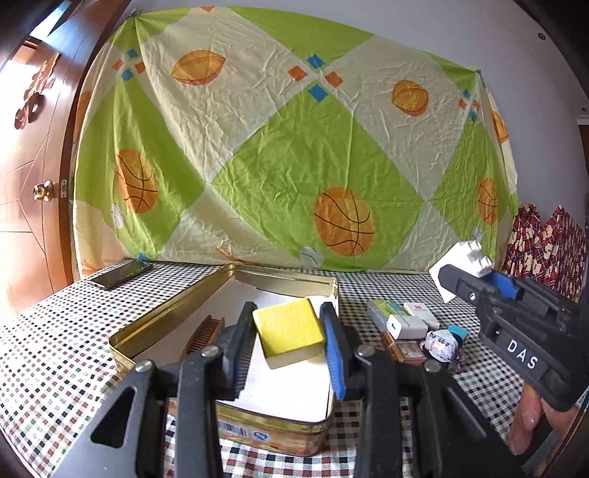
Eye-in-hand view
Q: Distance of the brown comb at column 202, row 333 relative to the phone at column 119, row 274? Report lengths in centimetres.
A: approx 30.8 centimetres
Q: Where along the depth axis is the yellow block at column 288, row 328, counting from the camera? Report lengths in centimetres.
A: The camera is 9.8 centimetres from the yellow block at column 288, row 328.
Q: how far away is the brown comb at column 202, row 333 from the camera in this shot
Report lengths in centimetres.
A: That's 23.3 centimetres.
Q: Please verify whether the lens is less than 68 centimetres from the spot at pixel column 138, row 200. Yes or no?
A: Yes
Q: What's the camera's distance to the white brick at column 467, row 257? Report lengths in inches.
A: It's roughly 4.8 inches from the lens.
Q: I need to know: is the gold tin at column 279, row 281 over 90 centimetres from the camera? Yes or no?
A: No
